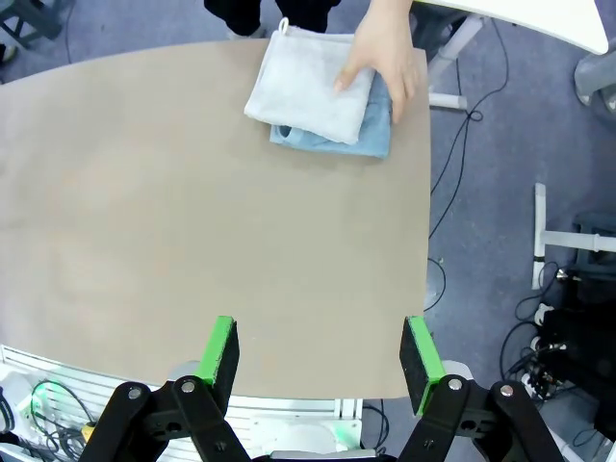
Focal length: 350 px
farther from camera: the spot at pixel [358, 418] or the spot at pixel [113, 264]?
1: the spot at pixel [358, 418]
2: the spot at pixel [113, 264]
1
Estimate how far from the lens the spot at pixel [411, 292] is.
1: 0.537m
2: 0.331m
1
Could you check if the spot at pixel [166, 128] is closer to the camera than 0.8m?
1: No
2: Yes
2
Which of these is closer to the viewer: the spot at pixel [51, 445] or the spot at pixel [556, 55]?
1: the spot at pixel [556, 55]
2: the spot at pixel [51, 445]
2
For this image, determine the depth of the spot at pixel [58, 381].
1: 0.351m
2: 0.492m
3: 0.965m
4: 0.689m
4
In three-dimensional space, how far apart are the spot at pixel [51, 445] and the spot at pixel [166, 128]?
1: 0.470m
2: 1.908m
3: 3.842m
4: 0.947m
4
